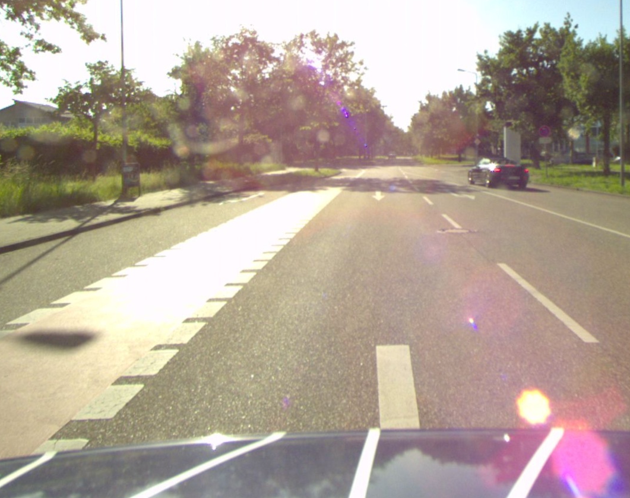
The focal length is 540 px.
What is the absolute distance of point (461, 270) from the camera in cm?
746

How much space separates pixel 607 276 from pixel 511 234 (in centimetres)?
365

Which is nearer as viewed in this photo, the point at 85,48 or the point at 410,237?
the point at 410,237

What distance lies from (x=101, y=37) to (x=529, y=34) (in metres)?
29.2

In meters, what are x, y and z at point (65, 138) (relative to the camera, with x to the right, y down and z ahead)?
(-11.24, -5.20, 25.75)

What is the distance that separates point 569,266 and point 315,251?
4127mm

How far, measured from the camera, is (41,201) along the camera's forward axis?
16456 millimetres

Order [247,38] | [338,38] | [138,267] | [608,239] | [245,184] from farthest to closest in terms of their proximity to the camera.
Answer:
[247,38], [338,38], [245,184], [608,239], [138,267]

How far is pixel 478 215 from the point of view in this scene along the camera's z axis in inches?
546

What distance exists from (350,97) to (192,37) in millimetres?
11582

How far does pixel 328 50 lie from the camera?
3726cm

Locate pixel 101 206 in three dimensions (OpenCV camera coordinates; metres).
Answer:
(-6.68, -1.45, 18.24)

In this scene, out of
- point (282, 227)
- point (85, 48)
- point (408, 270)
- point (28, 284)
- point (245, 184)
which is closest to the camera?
point (408, 270)

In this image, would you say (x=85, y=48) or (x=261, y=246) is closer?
(x=261, y=246)

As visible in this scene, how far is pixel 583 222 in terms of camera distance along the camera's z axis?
12.4 m

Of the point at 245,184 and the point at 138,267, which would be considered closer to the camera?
the point at 138,267

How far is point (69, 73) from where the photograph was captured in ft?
74.8

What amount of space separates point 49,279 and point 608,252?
8730 mm

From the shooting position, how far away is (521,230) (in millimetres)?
11120

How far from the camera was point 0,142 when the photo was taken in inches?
1029

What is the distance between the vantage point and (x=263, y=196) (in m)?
22.4

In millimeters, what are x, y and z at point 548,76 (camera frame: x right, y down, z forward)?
(15646, -11329, 33018)

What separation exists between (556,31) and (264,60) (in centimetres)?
2253
